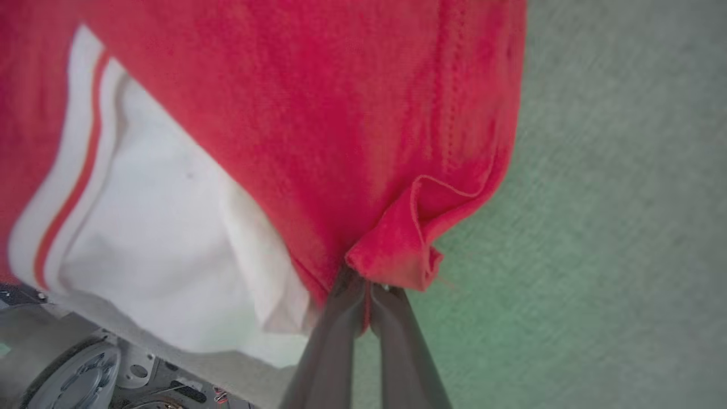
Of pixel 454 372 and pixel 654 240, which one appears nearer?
pixel 654 240

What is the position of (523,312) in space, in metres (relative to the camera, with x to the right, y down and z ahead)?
(0.059, 0.040, 0.102)

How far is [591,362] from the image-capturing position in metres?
0.11

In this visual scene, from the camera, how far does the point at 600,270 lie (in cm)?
9.5

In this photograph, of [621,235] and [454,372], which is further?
[454,372]

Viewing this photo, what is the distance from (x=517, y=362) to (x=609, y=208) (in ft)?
0.22

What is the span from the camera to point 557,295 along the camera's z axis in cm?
10.0

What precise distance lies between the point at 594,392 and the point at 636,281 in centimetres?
5.4

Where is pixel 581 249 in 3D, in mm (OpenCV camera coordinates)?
(75, 16, 93)

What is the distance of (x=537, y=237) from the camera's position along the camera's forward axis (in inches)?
3.67

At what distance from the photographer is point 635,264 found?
9.2 cm

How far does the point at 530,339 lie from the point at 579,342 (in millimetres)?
18

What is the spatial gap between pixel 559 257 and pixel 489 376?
0.06 meters

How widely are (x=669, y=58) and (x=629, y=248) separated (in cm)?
5.8

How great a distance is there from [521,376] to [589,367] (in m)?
0.03

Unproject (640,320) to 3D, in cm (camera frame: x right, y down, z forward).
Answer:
(10.2, 4.2, 9.8)

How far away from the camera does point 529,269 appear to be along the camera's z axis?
0.10m

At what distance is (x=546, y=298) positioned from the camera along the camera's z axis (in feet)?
0.33

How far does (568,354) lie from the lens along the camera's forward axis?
0.348 feet

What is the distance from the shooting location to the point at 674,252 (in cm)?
8.7
